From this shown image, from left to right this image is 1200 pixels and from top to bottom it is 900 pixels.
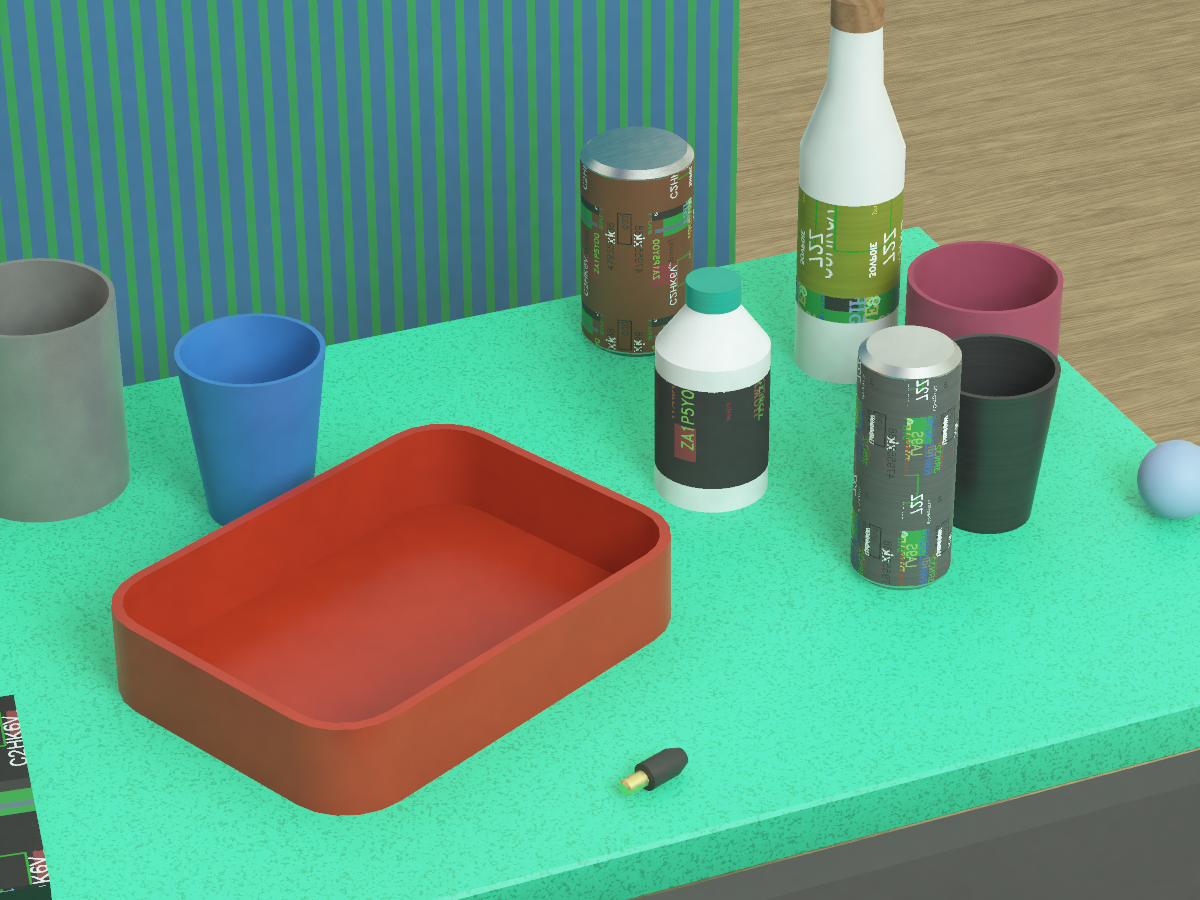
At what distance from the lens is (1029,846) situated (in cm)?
139.5

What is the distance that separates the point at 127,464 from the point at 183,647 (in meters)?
0.175

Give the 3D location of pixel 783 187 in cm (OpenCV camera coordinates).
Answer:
(20.1, -28.8, 376.6)

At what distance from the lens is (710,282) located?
6.011 ft

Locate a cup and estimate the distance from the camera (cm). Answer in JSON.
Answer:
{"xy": [252, 407], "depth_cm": 180.5}

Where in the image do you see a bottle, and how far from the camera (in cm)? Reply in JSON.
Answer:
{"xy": [712, 399], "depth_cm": 183.6}

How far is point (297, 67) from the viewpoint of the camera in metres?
2.277

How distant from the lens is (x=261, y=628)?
177.2 centimetres

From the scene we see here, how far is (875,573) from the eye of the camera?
1800mm

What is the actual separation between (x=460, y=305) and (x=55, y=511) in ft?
1.972

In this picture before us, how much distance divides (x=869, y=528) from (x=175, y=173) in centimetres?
68.4

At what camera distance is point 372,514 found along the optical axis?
1848mm

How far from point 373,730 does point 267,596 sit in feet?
0.656

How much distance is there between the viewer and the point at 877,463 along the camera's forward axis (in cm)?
176.7

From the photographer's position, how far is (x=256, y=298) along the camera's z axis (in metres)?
2.350

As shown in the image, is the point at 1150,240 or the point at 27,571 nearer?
the point at 27,571

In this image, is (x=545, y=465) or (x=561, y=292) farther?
(x=561, y=292)

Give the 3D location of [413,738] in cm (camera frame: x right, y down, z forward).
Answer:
(-8.9, 13.8, 163.9)

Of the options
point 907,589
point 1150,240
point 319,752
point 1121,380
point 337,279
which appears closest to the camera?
point 319,752
